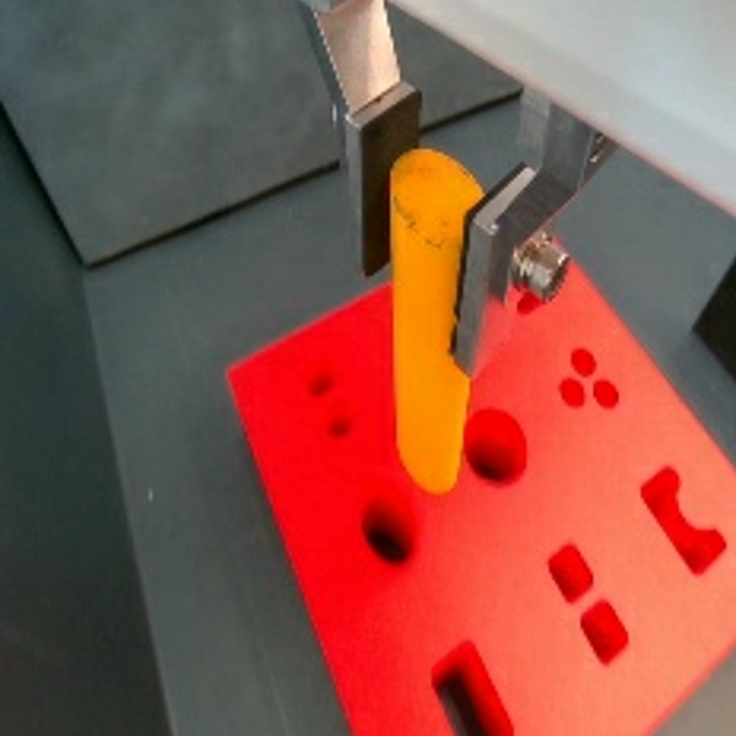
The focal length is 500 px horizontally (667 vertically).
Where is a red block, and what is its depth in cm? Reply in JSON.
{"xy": [509, 540], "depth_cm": 25.2}
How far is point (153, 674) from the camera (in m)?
0.26
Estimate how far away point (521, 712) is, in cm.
21.8
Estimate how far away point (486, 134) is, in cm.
47.2
